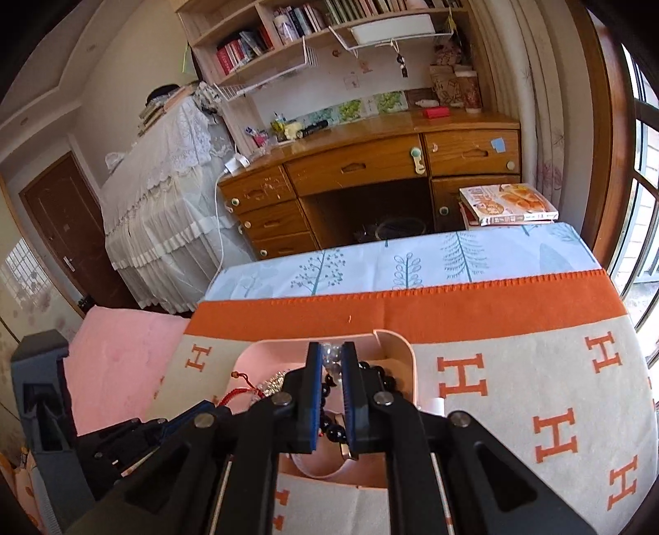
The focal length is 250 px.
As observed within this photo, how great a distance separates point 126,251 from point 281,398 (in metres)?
1.945

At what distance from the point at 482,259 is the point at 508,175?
24.16 inches

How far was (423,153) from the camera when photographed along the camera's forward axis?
2.241 feet

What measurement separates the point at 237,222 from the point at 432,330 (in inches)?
45.28

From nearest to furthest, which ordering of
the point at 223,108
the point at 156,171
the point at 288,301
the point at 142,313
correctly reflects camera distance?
the point at 288,301 → the point at 142,313 → the point at 223,108 → the point at 156,171

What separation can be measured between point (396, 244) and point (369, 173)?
52.8 centimetres

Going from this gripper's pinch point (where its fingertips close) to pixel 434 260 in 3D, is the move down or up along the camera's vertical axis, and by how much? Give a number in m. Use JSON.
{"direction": "up", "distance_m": 0.068}

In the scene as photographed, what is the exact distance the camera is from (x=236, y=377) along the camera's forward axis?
9.13 inches

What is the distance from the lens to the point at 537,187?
59.3cm

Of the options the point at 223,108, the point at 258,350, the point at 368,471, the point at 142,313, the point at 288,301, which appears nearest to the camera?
the point at 368,471

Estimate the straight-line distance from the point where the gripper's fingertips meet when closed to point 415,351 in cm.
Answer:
13.8

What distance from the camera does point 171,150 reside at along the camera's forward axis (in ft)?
3.101

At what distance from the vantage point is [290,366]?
0.887 feet

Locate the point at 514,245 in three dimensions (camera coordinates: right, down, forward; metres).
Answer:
(0.256, -0.053, 0.279)

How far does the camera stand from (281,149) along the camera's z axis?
0.961m

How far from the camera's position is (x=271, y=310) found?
351 mm

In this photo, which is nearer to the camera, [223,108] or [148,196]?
[223,108]

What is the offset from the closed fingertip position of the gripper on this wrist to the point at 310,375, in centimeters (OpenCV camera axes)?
(-0.9, -0.1, -3.5)

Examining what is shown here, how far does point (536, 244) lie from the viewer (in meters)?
0.264

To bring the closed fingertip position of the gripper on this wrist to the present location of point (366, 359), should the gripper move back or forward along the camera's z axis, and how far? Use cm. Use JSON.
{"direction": "forward", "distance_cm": 10.8}

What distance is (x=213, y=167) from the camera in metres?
1.037

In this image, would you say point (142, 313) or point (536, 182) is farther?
point (142, 313)

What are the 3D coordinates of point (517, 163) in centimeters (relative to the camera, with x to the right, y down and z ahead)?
(60.9, -39.1, 58.5)

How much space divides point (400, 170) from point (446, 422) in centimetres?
82.5

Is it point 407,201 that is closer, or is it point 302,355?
point 302,355

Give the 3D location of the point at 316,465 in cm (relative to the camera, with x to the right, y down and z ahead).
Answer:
(-1.2, 16.0, 18.0)

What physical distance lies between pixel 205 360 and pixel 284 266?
8.00 inches
